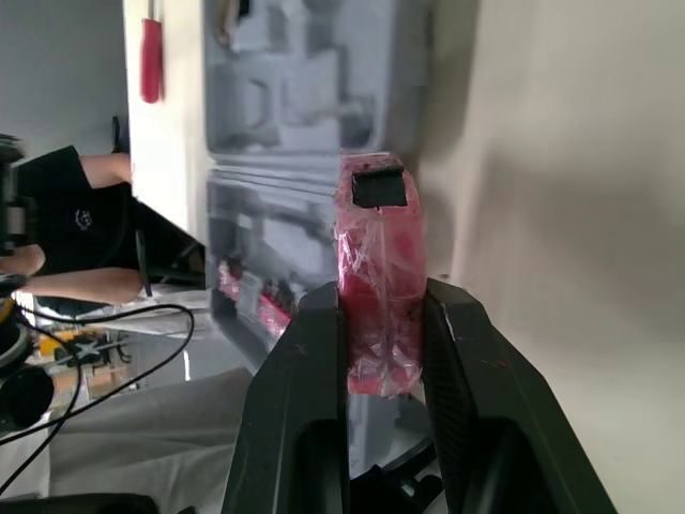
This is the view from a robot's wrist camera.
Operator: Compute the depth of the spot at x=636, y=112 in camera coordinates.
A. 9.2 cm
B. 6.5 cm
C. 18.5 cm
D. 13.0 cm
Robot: A.
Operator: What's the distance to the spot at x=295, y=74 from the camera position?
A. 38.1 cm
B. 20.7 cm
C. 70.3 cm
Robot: B.
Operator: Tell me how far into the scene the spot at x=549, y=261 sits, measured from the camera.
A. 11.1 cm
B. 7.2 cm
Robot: A.
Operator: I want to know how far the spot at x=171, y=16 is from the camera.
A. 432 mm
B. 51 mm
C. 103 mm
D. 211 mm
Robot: A.
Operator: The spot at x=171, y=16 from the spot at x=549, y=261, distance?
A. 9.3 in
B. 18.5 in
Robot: B.
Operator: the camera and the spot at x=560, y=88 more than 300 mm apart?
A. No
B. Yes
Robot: A.
